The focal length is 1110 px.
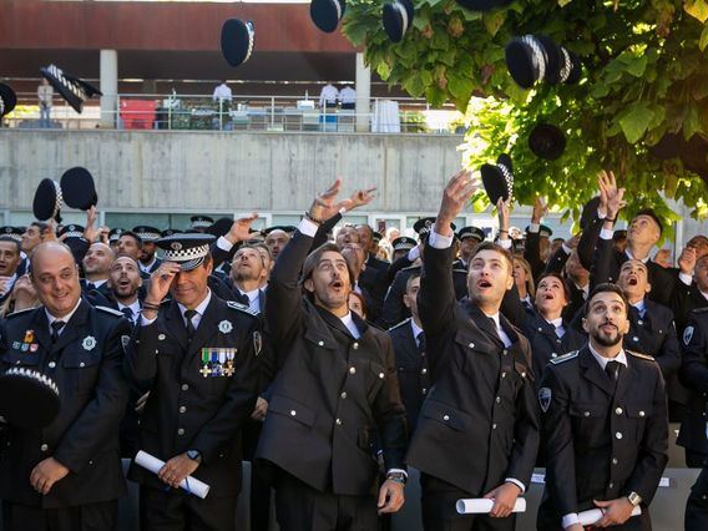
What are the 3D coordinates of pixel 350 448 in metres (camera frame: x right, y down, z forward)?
(-0.02, 0.96, 5.83)

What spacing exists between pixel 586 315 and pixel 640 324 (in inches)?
81.4

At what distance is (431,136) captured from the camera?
2654 centimetres

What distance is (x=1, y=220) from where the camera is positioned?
26.7m

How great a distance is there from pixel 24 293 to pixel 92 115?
25.7 metres

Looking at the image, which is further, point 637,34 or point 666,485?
point 637,34

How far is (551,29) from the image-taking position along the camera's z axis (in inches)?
366

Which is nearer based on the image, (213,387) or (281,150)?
(213,387)

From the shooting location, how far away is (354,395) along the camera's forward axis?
232 inches

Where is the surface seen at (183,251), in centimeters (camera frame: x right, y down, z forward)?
(-95, -8, 624)

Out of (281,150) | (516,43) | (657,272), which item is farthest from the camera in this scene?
(281,150)

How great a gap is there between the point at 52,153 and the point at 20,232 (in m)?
11.4

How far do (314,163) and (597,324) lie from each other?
20.5m

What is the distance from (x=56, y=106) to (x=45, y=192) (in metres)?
18.8

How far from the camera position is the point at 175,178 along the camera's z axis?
26.5 metres

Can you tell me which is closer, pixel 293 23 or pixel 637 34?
pixel 637 34

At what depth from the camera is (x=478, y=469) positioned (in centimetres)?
574

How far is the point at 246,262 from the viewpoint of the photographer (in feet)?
27.7

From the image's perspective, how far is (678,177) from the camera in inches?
467

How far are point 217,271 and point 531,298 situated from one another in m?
2.83

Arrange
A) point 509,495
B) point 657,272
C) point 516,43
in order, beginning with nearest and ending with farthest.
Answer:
point 509,495 → point 516,43 → point 657,272

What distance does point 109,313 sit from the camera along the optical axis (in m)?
6.27

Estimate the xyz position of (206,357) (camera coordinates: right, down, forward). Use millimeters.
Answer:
(-826, 512, 6224)
